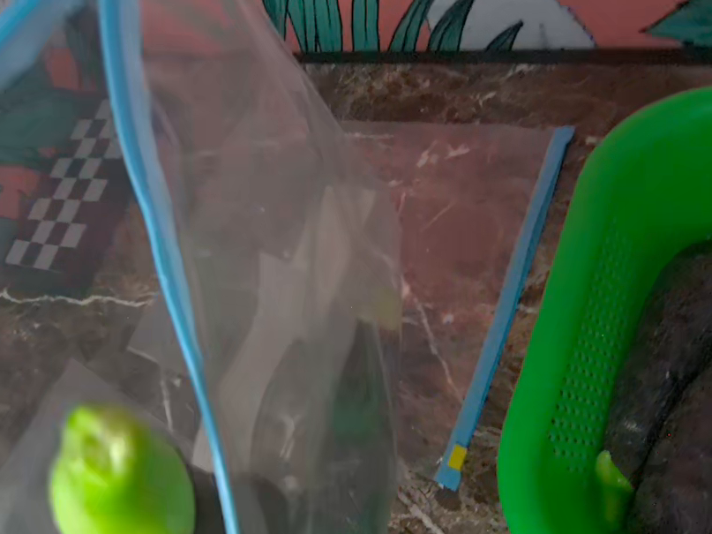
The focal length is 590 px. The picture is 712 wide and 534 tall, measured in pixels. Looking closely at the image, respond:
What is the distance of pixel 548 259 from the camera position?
0.452 metres

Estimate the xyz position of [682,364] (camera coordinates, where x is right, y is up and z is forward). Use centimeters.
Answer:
(17.0, -4.9, 36.1)

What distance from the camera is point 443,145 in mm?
528

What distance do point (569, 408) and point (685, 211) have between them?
0.138 metres

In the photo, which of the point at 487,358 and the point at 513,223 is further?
the point at 513,223

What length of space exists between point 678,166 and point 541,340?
0.422ft

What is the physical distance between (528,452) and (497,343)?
0.132m

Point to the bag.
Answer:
(274, 136)

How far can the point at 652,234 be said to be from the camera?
39.0cm

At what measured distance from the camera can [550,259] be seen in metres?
0.452

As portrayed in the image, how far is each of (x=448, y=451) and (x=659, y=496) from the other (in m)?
0.120

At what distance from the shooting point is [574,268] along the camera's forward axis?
0.340 m

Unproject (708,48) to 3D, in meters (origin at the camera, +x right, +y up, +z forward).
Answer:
(0.259, 0.156, 0.513)

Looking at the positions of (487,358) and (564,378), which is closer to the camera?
(564,378)

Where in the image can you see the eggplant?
(123,493)

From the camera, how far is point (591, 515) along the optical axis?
35.1 cm

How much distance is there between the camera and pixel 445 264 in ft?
1.563

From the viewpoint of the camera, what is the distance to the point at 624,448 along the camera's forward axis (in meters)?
0.356
